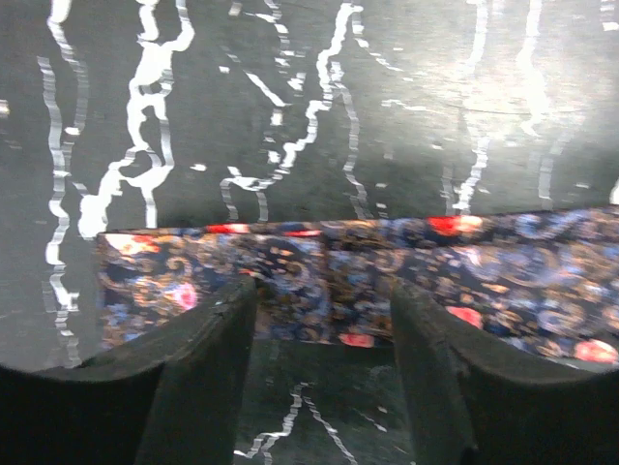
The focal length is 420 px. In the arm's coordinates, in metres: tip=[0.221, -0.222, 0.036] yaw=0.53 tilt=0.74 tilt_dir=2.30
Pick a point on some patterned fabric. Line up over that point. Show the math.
Patterned fabric: at (610, 283)
Going straight down, the gripper lands at: (322, 284)
Error right in the image ≈ 0.096 m
Error up in the image ≈ 0.004 m
Image right, in the arm's axes = (cos(yaw), sin(yaw)) = (cos(0.53), sin(0.53)) = (0.863, 0.506)
Image up, in the arm's axes = (-sin(yaw), cos(yaw)) = (-0.506, 0.863)
Move = error right × image right + error up × image up = 0.096 × (0.863, 0.506) + 0.004 × (-0.506, 0.863) = (0.081, 0.052) m
Goal = tip + move = (0.221, -0.222) + (0.081, 0.052) = (0.302, -0.170) m
Length of the move = √(0.081² + 0.052²) = 0.096 m
Already lined up (within 0.02 m)? 0.096 ≥ 0.02, so no
